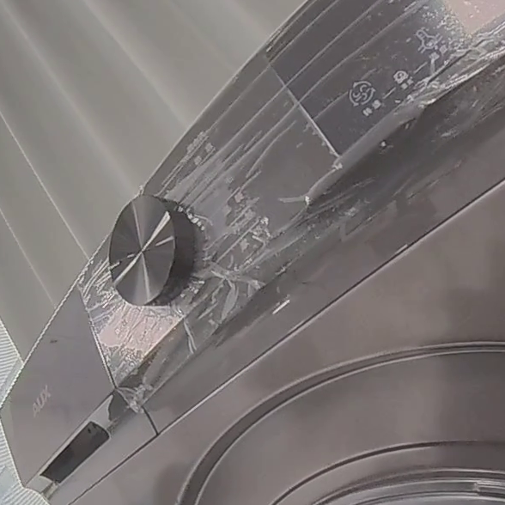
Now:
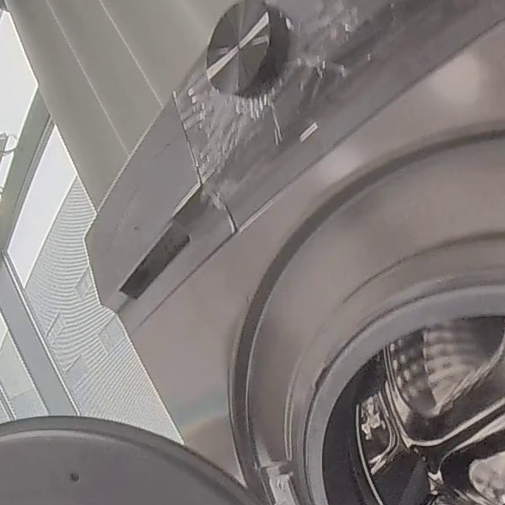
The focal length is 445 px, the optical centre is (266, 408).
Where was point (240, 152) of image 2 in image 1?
[153, 357]
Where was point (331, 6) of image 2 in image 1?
[239, 211]
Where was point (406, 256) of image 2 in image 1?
[337, 464]
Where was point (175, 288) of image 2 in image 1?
[99, 479]
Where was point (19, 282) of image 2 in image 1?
out of view
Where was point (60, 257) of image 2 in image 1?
out of view
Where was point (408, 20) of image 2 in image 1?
[324, 230]
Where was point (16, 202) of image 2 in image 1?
out of view
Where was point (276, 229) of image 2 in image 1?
[199, 436]
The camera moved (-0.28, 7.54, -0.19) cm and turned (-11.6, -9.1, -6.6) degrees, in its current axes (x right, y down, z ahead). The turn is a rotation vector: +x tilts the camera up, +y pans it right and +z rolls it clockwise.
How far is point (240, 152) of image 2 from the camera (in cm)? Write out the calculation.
In image 1: (153, 357)
Lens distortion: too large to triangulate
Depth by eye ≈ 25.9 cm
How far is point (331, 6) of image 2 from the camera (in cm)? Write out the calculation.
In image 1: (239, 211)
Lens distortion: too large to triangulate
Depth by eye ≈ 18.1 cm
